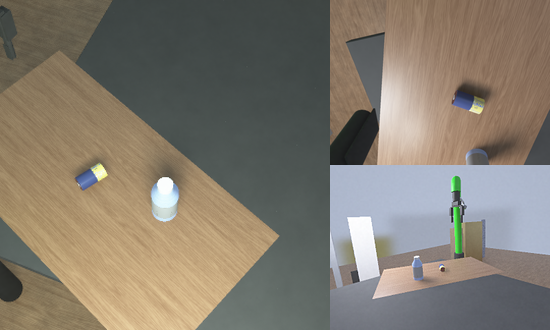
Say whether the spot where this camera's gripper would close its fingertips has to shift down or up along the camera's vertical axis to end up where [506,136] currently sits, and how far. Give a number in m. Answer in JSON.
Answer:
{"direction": "down", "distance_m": 0.110}

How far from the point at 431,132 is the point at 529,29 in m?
0.304

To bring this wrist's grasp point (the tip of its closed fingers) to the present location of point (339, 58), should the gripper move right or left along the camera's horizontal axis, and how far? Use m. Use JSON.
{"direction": "left", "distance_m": 0.700}

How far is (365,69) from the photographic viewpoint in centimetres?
41.1

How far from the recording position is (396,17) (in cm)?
36.5

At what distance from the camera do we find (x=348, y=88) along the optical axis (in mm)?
1416

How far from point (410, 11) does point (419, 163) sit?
0.373 m

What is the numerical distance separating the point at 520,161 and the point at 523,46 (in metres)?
0.293

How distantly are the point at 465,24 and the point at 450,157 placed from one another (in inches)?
12.82

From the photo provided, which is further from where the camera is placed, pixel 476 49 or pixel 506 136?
pixel 506 136

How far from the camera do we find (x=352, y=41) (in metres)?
0.388

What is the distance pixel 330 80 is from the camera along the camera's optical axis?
1.398 metres

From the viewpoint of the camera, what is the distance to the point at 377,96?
43.6 cm

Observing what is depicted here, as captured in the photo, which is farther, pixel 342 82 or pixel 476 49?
pixel 342 82

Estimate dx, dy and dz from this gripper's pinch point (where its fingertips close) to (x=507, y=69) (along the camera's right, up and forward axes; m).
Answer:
(0.125, 0.044, 0.291)

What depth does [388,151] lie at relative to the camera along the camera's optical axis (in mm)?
498

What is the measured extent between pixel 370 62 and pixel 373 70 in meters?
0.016

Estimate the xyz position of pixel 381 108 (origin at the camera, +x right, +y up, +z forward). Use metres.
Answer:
(-0.134, -0.059, 0.446)

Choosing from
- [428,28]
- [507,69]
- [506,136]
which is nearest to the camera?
[428,28]

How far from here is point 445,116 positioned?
446 mm

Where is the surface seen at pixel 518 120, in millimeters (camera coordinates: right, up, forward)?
(178, -87, 441)

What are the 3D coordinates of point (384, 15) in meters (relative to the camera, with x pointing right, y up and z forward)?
(-0.340, 0.410, 1.201)

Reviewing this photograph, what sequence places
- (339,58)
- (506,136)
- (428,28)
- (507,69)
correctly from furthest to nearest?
1. (339,58)
2. (506,136)
3. (507,69)
4. (428,28)

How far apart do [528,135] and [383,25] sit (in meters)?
1.067

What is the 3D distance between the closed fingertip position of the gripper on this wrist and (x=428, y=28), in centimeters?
29.5

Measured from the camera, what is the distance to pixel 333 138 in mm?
1608

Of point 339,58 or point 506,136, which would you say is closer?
point 506,136
